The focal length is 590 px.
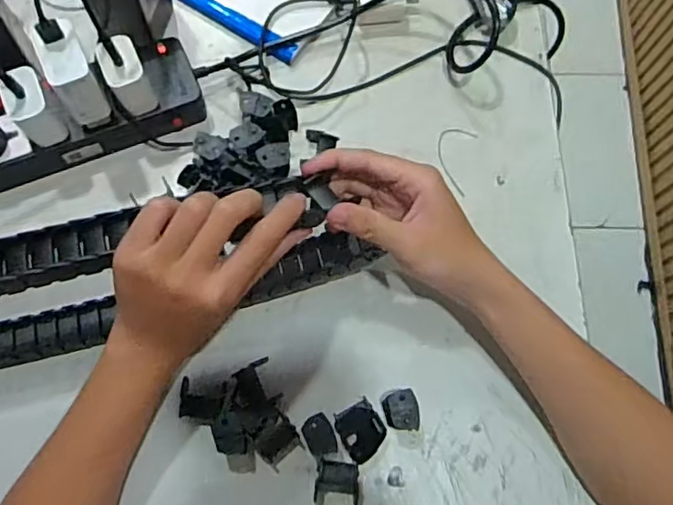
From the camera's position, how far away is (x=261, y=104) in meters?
0.493

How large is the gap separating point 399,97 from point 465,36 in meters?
0.098

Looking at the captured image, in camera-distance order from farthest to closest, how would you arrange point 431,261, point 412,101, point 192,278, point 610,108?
point 610,108
point 412,101
point 431,261
point 192,278

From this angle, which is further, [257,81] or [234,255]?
[257,81]

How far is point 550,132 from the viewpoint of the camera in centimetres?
53.3

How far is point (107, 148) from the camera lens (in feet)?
1.584

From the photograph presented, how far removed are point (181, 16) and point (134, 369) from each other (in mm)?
341

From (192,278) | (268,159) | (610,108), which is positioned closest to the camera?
(192,278)

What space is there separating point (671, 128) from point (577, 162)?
8.92 inches

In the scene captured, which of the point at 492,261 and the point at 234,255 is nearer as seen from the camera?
the point at 234,255

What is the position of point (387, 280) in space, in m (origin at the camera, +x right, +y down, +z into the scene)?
(0.041, 0.022, 0.480)

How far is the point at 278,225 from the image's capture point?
355 mm

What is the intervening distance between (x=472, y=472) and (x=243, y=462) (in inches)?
6.56

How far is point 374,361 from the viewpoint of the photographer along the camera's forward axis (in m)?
0.457

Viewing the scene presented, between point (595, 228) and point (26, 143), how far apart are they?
135.8 centimetres

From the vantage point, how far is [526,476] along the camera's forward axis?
0.438 meters

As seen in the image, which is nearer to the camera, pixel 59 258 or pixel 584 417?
pixel 59 258

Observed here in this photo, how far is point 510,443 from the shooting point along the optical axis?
444mm

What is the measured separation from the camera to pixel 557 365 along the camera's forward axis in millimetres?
411

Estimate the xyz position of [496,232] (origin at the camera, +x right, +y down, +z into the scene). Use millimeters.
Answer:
(135, -17, 505)

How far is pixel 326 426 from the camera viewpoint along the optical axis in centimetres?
42.3

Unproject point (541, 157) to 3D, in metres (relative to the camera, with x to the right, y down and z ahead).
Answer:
(0.179, -0.084, 0.523)

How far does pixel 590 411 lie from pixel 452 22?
0.365 m
